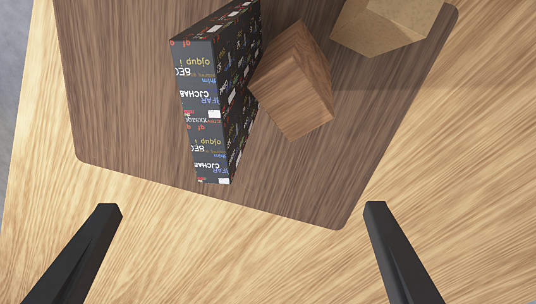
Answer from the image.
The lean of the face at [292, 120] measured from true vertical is 90 degrees.
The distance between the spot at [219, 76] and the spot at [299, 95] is 7 centimetres.
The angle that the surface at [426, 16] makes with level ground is 26 degrees.
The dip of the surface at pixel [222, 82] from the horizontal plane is 90 degrees.
